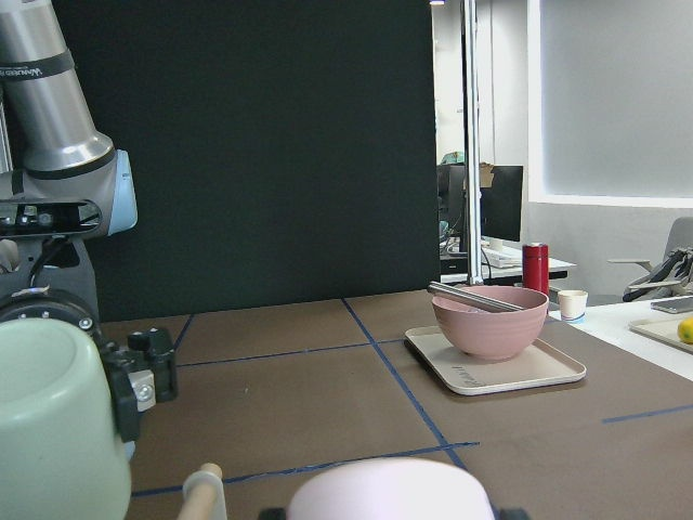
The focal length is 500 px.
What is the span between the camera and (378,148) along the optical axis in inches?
55.14

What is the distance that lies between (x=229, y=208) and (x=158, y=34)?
46.6 centimetres

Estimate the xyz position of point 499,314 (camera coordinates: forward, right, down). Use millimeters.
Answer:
(785, 238, 88)

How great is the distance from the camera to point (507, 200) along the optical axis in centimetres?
213.5

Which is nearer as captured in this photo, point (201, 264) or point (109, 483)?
point (109, 483)

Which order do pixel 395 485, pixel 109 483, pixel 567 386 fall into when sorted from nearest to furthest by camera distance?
pixel 395 485
pixel 109 483
pixel 567 386

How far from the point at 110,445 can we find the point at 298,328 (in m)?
0.908

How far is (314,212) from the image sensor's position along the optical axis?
4.551 feet

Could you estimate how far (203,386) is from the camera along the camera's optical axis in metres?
0.835

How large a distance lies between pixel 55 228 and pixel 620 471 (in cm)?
57.5

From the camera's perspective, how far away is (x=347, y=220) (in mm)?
1407

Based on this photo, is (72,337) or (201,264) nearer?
(72,337)

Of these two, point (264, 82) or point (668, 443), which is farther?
point (264, 82)

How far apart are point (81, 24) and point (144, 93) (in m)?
0.213

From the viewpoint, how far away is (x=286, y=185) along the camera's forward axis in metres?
1.363

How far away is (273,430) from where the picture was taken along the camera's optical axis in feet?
2.188

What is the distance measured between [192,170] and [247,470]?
924 mm

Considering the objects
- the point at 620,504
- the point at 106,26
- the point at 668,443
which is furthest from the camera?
the point at 106,26

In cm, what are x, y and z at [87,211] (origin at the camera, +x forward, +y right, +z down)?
(34.0, -17.7, -3.2)

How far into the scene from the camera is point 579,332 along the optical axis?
97.2cm

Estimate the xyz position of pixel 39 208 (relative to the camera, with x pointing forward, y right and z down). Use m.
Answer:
(0.325, -0.200, -0.032)

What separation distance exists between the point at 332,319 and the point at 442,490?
3.447 feet

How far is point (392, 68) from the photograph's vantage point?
1.380 metres
